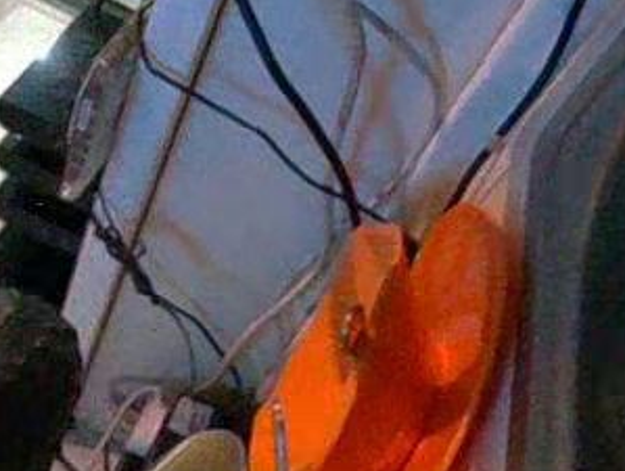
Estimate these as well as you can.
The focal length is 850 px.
Is the surface at [70, 402] nearer to the point the photo was taken from than the surface at [544, 285]? Reply YES or NO. YES
how far is it the surface at [116, 49] to the surface at [245, 149]
Report lengths in cm. The straight-line distance between the surface at [116, 49] and the surface at [245, 149] is 10.4 cm.
Estimate the real-world distance between the surface at [70, 402] and the surface at [527, 114]. Report lengths in cm. The straight-line distance between the surface at [70, 402] and the surface at [527, 114] is 42.3 cm.
What's the range from the camera to the surface at [316, 390]? Report lengths in cm. The surface at [316, 390] is at a depth of 50.2 cm.
What depth does the camera see the surface at [113, 436] at? Report lengths in cm. The camera depth at the surface at [113, 436] is 84.0 cm.
what is distance of the surface at [245, 149] to the camera
Report lengths in cm. Measured from the camera, the surface at [245, 149] is 56.1 cm away.
If I'm looking through this camera, how far away is the surface at [116, 49]? Report lengths in cm. The estimated depth of the surface at [116, 49] from the camera is 51.7 cm.
